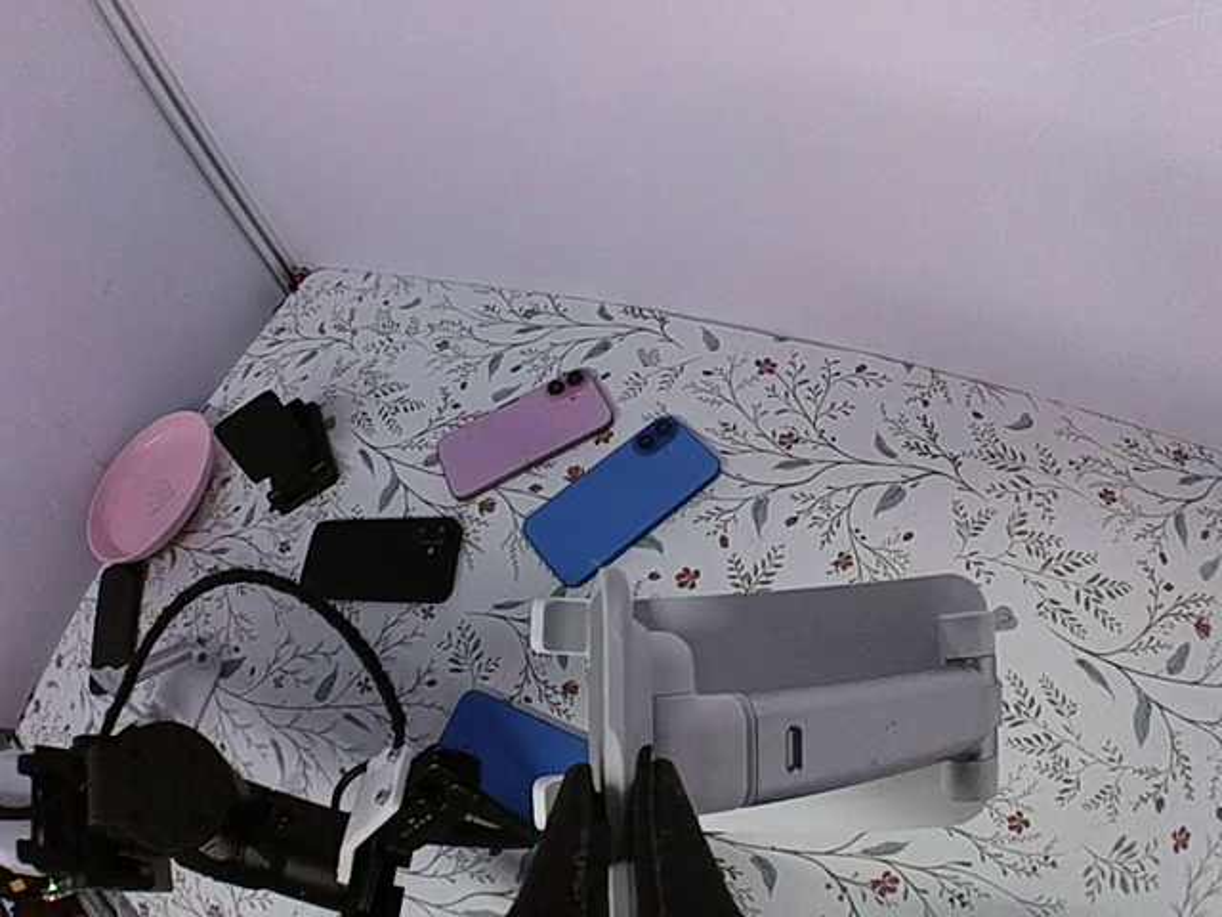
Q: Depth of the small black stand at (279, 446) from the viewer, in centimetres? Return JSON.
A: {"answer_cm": 52.2}
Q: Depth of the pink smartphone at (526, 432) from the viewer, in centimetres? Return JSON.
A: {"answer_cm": 53.3}
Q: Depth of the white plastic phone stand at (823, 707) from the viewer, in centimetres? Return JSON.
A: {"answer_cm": 11.7}
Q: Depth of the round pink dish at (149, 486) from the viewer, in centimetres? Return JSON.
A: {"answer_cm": 61.1}
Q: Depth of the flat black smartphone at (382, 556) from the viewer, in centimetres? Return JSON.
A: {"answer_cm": 49.7}
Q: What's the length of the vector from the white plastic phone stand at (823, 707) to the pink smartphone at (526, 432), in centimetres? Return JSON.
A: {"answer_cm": 43.7}
